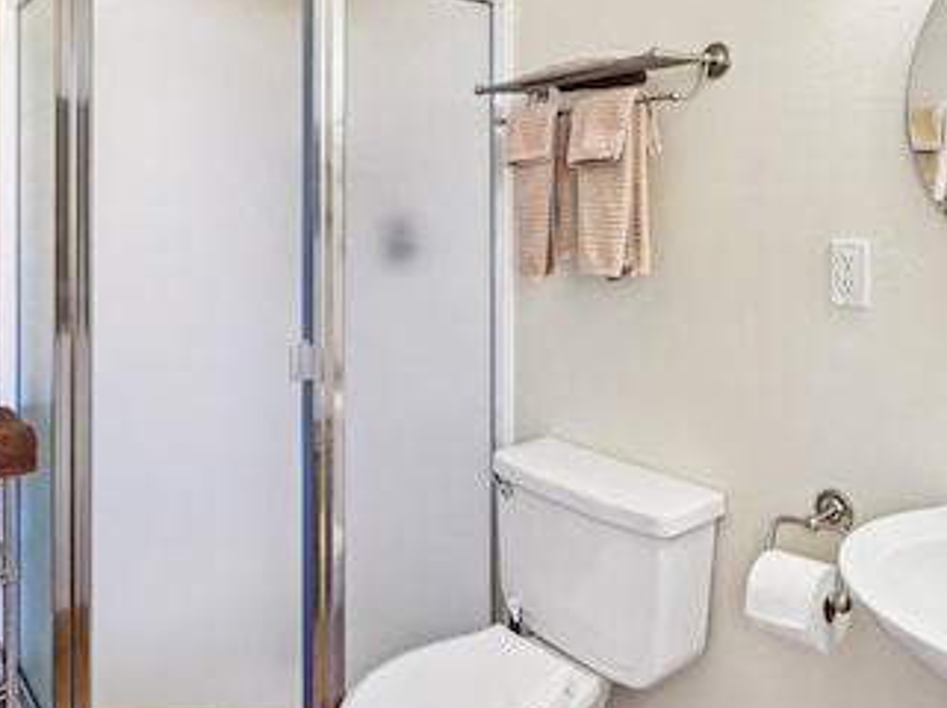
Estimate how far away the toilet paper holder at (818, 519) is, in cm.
148.5
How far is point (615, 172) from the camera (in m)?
1.710
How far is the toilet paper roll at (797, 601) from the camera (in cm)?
136.5
